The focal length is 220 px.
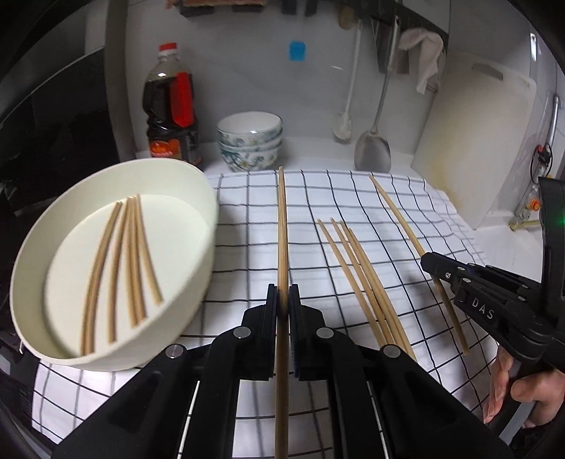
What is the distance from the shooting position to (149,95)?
240 millimetres

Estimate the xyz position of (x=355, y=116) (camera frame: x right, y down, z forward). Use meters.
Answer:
(0.167, -0.273, 0.420)

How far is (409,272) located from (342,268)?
0.331 feet

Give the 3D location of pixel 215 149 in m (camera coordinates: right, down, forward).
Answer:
(-0.142, -0.184, 0.416)

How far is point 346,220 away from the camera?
1.039ft

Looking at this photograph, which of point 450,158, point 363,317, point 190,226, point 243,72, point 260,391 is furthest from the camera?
point 450,158

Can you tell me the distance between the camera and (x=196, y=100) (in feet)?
1.144

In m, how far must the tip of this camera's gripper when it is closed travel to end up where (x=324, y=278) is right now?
0.121

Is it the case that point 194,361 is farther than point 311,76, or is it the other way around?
point 311,76

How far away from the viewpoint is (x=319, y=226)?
302 mm

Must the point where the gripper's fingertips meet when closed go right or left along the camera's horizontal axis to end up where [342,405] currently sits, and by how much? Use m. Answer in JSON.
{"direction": "right", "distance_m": 0.016}

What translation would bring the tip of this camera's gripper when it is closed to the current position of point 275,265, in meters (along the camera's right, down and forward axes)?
(-0.008, -0.001, 0.117)

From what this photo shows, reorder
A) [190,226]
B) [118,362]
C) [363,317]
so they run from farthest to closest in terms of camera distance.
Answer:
[190,226] > [363,317] > [118,362]

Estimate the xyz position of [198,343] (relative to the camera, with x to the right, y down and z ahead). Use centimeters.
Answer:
(-7.7, 9.9, 17.1)

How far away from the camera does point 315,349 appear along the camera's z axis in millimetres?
75

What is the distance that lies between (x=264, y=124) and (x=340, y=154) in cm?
21.0

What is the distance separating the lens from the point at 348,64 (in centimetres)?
33.0

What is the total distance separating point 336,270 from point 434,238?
0.206m

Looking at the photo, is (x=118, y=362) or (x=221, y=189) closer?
(x=118, y=362)

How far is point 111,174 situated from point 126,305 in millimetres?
212

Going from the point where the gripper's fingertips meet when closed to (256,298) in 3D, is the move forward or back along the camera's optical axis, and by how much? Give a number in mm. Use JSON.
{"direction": "forward", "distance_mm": 84}

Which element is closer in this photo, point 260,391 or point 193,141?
point 260,391

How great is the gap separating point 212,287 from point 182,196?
0.139m

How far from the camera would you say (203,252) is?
14.9 centimetres

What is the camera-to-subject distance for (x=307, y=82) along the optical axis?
0.360 meters

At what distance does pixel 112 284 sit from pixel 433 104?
2.400 ft

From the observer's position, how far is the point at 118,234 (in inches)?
8.64
